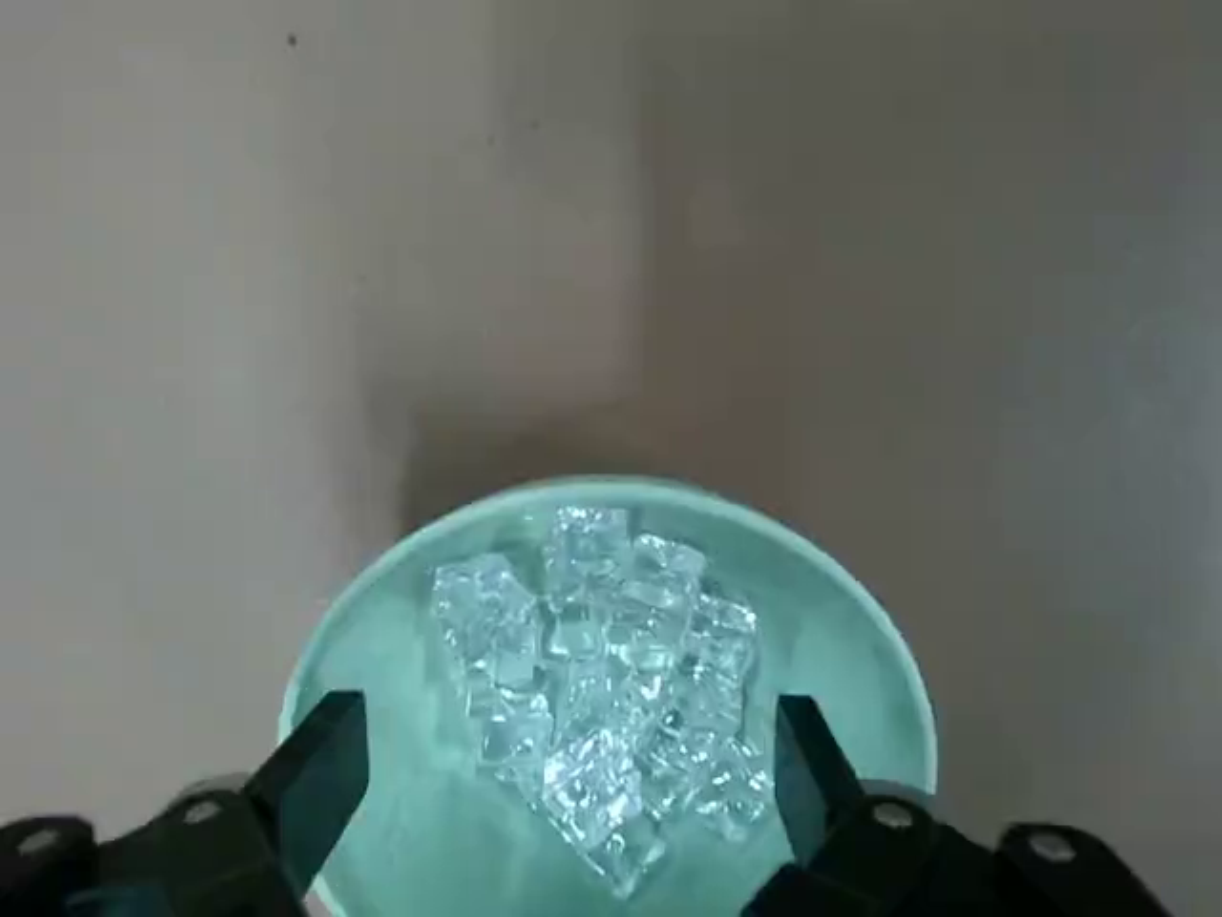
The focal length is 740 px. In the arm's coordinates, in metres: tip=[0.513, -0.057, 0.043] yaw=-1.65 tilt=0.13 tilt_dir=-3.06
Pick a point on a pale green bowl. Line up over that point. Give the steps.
Pale green bowl: pixel (365, 633)
Where the gripper would land: (580, 647)
Gap right in the picture ≈ -0.047 m
Gap up in the picture ≈ 0.012 m
Picture right, in the arm's axes = (cos(yaw), sin(yaw)) = (cos(-1.65), sin(-1.65)) = (-0.079, -0.997)
Picture up, in the arm's axes = (-sin(yaw), cos(yaw)) = (0.997, -0.079)
Move = gap right × picture right + gap up × picture up = -0.047 × (-0.079, -0.997) + 0.012 × (0.997, -0.079) = (0.016, 0.046) m
Target = tip + move = (0.513, -0.057) + (0.016, 0.046) = (0.529, -0.011) m
Length of the move = √(0.016² + 0.046²) = 0.049 m
Already lined up (within 0.02 m)? 0.049 ≥ 0.02, so no
